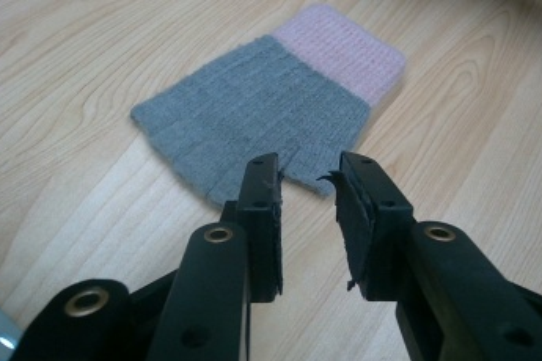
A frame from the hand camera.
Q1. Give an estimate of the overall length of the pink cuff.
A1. It's about 78 millimetres long.

